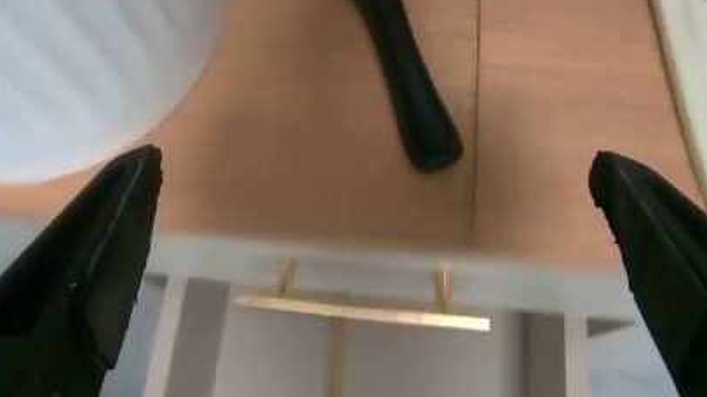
From the lens, the surface at (403, 389) is about 0.597 m away.
Seen from the camera, the surface at (570, 368) lies at a depth of 0.476 m.
In this image, the depth of the surface at (209, 237) is roughly 0.244 m.
Seen from the camera, the surface at (490, 378) lies at a depth of 0.593 m.
The z-distance from the camera to the surface at (639, 396) is 0.911 m.
In this image, the depth of the surface at (108, 35) is roughly 0.189 m.
In camera coordinates, the surface at (253, 136) has a depth of 0.253 m.
